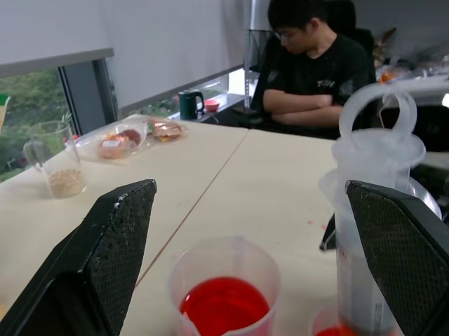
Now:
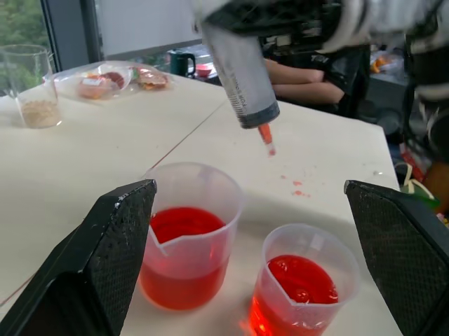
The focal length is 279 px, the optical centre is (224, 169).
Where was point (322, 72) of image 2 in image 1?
[330, 96]
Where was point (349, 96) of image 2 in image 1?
[360, 116]
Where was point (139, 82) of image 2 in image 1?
[155, 135]
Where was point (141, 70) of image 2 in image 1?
[156, 124]
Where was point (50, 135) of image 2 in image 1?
[76, 203]
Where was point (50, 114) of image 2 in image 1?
[76, 183]
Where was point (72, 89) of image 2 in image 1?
[93, 152]
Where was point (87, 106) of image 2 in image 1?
[108, 167]
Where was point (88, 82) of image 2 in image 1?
[108, 145]
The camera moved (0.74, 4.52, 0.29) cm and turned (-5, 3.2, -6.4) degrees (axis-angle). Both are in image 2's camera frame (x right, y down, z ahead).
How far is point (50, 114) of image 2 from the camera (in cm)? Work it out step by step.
Same point in image 1: (76, 183)
Lens distortion: small
Corrected for the turn = (76, 183) rotated by (5, -3.2, 6.4) degrees = (56, 141)
Shift in y = 141 − 114 = 27 px
Pixels from centre = 141 − 169 = -28 px
Depth = (focal length × move down − pixels from centre × move ahead) ÷ shift = (279 × 4.52 − (-28) × 0.29) ÷ 27 = (1261.08 − (-8.12)) ÷ 27 = 1269.2 ÷ 27 = 47.0 cm
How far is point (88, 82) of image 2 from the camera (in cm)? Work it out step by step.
Same point in image 1: (108, 145)
Lens distortion: small
Corrected for the turn = (108, 145) rotated by (5, -3.2, 6.4) degrees = (93, 105)
Shift in y = 105 − 82 = 23 px
Pixels from centre = 105 − 169 = -64 px
Depth = (focal length × move down − pixels from centre × move ahead) ÷ shift = (279 × 4.52 − (-64) × 0.29) ÷ 23 = (1261.08 − (-18.56)) ÷ 23 = 1279.64 ÷ 23 = 55.6 cm
